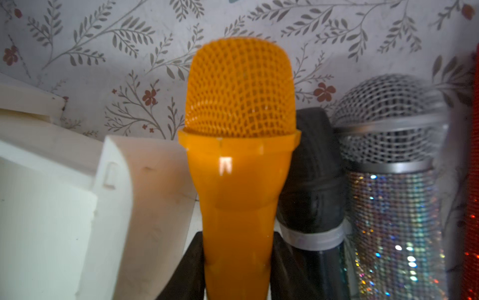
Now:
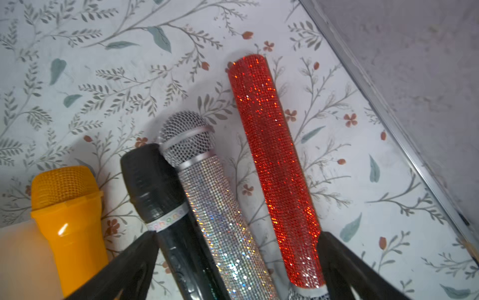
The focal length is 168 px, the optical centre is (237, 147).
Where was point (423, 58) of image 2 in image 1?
out of view
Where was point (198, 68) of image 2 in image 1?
[454, 11]
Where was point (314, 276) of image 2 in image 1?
out of view
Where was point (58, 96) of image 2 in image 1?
out of view
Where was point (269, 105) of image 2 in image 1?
out of view
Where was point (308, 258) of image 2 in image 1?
out of view
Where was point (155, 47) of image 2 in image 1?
out of view
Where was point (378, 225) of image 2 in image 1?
out of view
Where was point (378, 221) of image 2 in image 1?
out of view
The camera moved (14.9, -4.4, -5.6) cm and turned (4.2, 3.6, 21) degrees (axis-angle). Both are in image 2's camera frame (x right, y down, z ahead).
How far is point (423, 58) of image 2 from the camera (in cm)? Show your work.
Match in image 1: out of view, so can't triangulate
Estimated depth: about 16.4 cm
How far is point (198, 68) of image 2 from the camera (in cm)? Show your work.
Match in image 1: (454, 11)
Lens distortion: small, but non-square pixels can throw off triangulation
Estimated depth: about 18.9 cm
